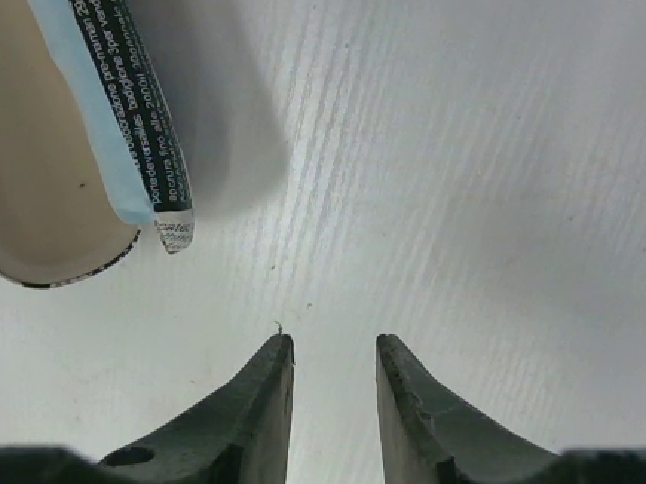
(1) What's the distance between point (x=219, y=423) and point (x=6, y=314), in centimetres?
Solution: 23.9
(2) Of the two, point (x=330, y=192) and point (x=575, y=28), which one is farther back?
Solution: point (x=330, y=192)
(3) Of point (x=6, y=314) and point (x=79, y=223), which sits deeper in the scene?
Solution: point (x=6, y=314)
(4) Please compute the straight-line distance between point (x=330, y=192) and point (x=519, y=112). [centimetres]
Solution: 6.9
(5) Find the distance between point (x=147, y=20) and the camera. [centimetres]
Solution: 21.5
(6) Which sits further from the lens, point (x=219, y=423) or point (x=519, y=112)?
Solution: point (x=519, y=112)
